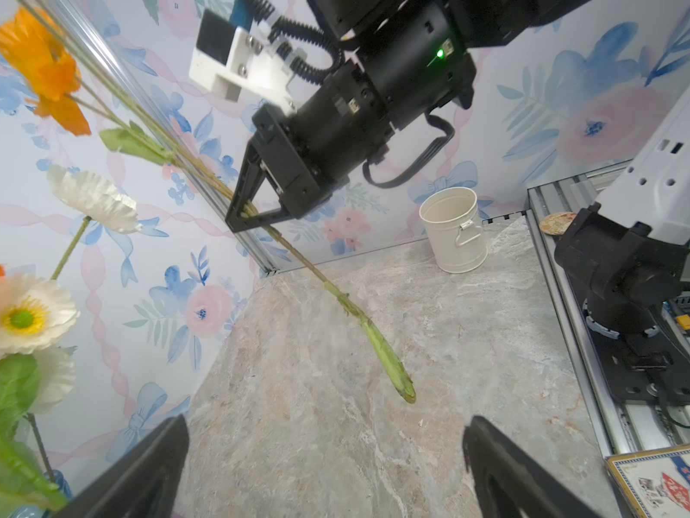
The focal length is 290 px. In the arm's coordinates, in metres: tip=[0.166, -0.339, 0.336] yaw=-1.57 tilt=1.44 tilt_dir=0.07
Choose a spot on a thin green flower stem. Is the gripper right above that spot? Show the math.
Thin green flower stem: pixel (57, 500)
Spot straight below the gripper: below the picture
Gap right in the picture ≈ -0.165 m
Gap up in the picture ≈ 0.012 m
Picture right, in the arm's axes = (cos(yaw), sin(yaw)) = (cos(-1.57), sin(-1.57)) = (0.001, -1.000)
Picture up, in the arm's axes = (-sin(yaw), cos(yaw)) = (1.000, 0.001)
Move = gap right * picture right + gap up * picture up = -0.165 * (0.001, -1.000) + 0.012 * (1.000, 0.001) = (0.012, 0.165) m
New position = tip + move = (0.166, -0.339) + (0.012, 0.165) = (0.178, -0.174) m
Distance to move = sqrt(0.012^2 + 0.165^2) = 0.165 m
Lined up (within 0.02 m)? 0.165 >= 0.02, so no
